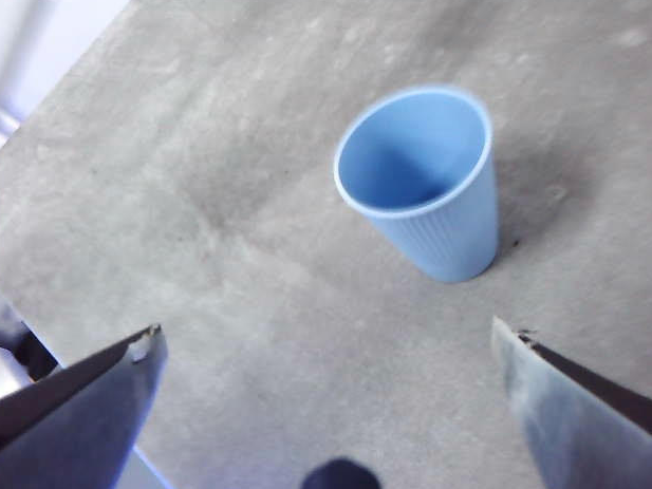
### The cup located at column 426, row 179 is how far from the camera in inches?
Roughly 12.4 inches.

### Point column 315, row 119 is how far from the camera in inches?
Roughly 17.7 inches.

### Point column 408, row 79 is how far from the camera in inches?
Roughly 16.6 inches.

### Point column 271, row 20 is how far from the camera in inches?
Roughly 22.4 inches.

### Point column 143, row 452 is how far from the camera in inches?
Roughly 13.9 inches.

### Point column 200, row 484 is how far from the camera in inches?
Roughly 12.6 inches.

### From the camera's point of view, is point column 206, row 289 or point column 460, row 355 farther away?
Point column 206, row 289, it's more distant.

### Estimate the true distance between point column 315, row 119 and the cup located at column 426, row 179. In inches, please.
Around 6.7 inches, point to point.

